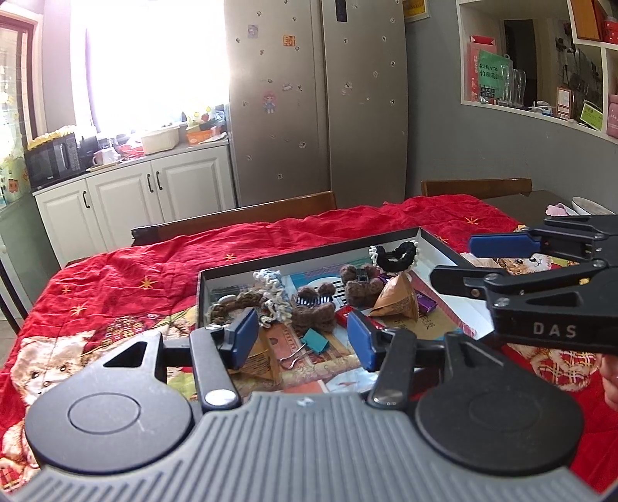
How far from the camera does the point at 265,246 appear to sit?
45.5 centimetres

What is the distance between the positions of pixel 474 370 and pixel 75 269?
582 millimetres

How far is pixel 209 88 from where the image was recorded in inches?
66.39

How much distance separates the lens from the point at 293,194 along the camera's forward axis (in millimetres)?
1363

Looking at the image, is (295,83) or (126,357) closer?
(126,357)

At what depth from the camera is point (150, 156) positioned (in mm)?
1397

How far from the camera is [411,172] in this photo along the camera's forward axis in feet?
5.027

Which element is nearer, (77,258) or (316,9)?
(316,9)

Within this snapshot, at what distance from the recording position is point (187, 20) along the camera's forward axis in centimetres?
140.6

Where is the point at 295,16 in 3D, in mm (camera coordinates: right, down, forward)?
(-46, -1014, 974)

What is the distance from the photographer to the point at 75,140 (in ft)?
3.875

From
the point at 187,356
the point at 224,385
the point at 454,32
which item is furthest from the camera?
the point at 454,32

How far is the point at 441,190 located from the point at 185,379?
725 millimetres

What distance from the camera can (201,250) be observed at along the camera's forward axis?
0.448 metres

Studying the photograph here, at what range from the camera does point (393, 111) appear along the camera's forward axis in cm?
132.0

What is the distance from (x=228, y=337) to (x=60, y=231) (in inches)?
78.56

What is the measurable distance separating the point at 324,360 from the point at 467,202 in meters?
0.525

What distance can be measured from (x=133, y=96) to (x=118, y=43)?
46.9 cm

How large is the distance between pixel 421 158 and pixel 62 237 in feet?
7.395

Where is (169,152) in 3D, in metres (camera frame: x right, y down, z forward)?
(-0.763, -0.520, 1.425)

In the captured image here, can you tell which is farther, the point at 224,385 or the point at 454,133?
the point at 454,133

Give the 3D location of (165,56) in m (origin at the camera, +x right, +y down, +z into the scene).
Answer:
(-0.973, -1.306, 1.499)

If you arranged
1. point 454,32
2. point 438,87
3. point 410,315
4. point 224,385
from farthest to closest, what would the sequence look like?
point 438,87, point 454,32, point 410,315, point 224,385
